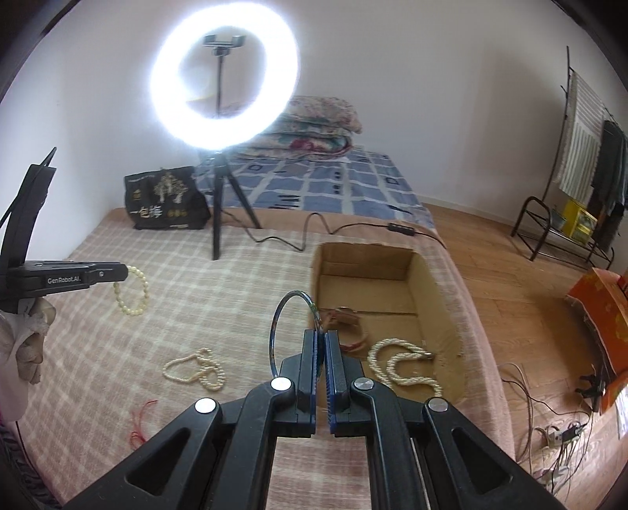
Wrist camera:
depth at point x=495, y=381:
25.6 cm.
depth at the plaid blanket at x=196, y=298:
35.1 cm.
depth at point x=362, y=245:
37.9 cm.
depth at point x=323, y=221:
55.9 cm.
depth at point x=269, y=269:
41.6 cm.
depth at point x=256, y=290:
37.6 cm.
